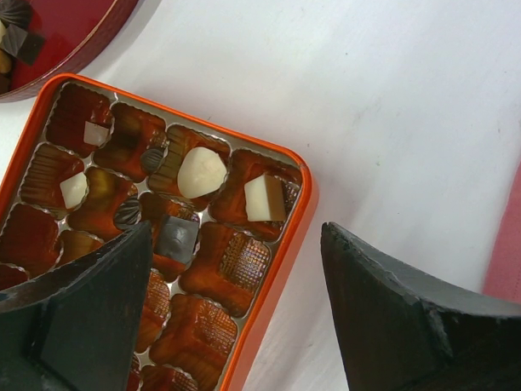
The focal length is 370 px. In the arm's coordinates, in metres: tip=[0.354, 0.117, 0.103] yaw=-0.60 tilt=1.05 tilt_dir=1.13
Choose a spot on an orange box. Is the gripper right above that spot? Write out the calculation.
Orange box: pixel (252, 156)
Spot straight below the gripper: (267, 232)
Offset right in the picture ≈ -0.005 m
Offset up in the picture ≈ 0.043 m
Picture right, in the arm's axes = (cos(yaw), sin(yaw)) = (cos(-0.60), sin(-0.60)) = (0.825, -0.565)
Picture up, in the arm's axes = (-sin(yaw), cos(yaw)) = (0.565, 0.825)
Move = offset right × picture right + offset up × picture up = -0.005 × (0.825, -0.565) + 0.043 × (0.565, 0.825) = (0.020, 0.038) m
New position = tip + move = (0.354, 0.117) + (0.020, 0.038) = (0.374, 0.155) m
Length of the move = √(0.020² + 0.038²) = 0.043 m
Lined up (within 0.02 m)? 0.043 ≥ 0.02, so no
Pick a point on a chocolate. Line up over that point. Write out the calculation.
Chocolate: pixel (21, 43)
Spot straight below the gripper: (267, 232)
Offset right in the picture ≈ -0.201 m
Offset up in the picture ≈ 0.152 m
Picture right, in the arm's axes = (cos(yaw), sin(yaw)) = (cos(-0.60), sin(-0.60)) = (0.825, -0.565)
Picture up, in the arm's axes = (-sin(yaw), cos(yaw)) = (0.565, 0.825)
Move = offset right × picture right + offset up × picture up = -0.201 × (0.825, -0.565) + 0.152 × (0.565, 0.825) = (-0.080, 0.239) m
New position = tip + move = (0.354, 0.117) + (-0.080, 0.239) = (0.274, 0.356) m
Length of the move = √((-0.080)² + 0.239²) = 0.252 m
Lined up before the move (within 0.02 m)? 0.252 ≥ 0.02, so no
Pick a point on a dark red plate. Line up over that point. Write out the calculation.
Dark red plate: pixel (82, 9)
Spot straight below the gripper: (267, 232)
Offset right in the picture ≈ -0.156 m
Offset up in the picture ≈ 0.183 m
Picture right, in the arm's axes = (cos(yaw), sin(yaw)) = (cos(-0.60), sin(-0.60)) = (0.825, -0.565)
Picture up, in the arm's axes = (-sin(yaw), cos(yaw)) = (0.565, 0.825)
Move = offset right × picture right + offset up × picture up = -0.156 × (0.825, -0.565) + 0.183 × (0.565, 0.825) = (-0.025, 0.239) m
New position = tip + move = (0.354, 0.117) + (-0.025, 0.239) = (0.329, 0.356) m
Length of the move = √((-0.025)² + 0.239²) = 0.240 m
Lined up before the move (within 0.02 m)? 0.240 ≥ 0.02, so no
